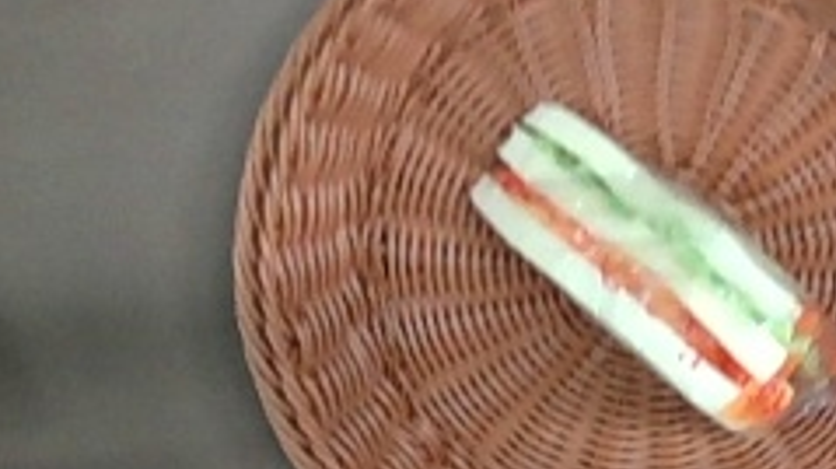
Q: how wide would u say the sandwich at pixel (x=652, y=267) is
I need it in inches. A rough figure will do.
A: It's about 2 in across.
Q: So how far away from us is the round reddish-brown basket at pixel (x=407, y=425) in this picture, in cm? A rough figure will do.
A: Looks like 53 cm.
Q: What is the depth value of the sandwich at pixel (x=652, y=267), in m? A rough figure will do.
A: 0.44 m from the camera.
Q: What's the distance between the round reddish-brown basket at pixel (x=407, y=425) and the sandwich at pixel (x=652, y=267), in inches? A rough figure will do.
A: 6 in or so.
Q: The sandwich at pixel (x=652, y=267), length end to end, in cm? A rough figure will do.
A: That's around 16 cm.
